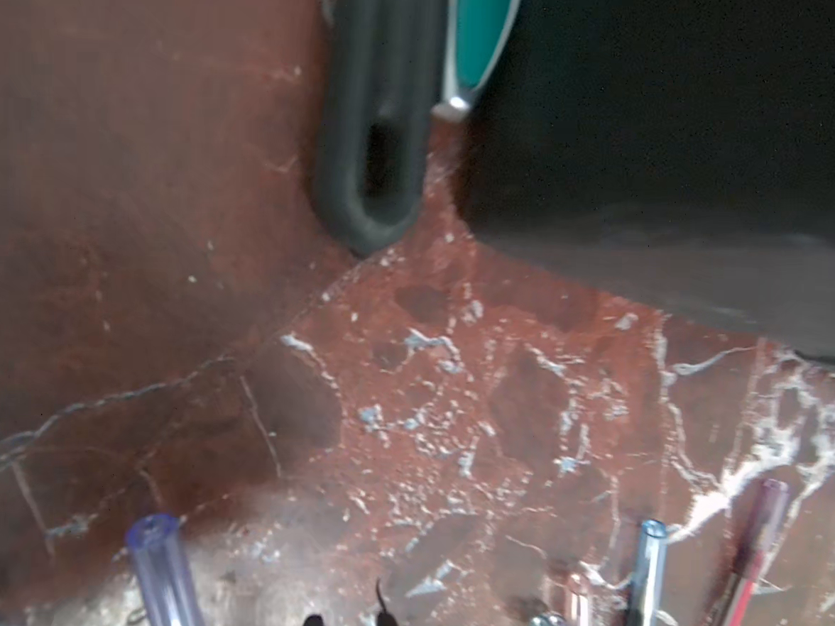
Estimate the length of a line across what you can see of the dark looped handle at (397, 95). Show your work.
Physical span ≈ 2.3 cm
Endpoints: (325, 85), (437, 101)
Span in the image = √((437 - 325)² + (101 - 85)²) = 113 px
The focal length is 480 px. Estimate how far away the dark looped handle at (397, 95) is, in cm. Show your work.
Distance from the camera = focal length · physical span / span in the image = 480 · 2.3 / 113 = 9.8 cm
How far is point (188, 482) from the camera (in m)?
0.10
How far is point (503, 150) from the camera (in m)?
0.11
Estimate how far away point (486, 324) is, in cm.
13.5
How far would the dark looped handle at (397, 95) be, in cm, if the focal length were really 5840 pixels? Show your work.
Distance from the camera = focal length · physical span / span in the image = 5840 · 2.3 / 113 = 118.9 cm
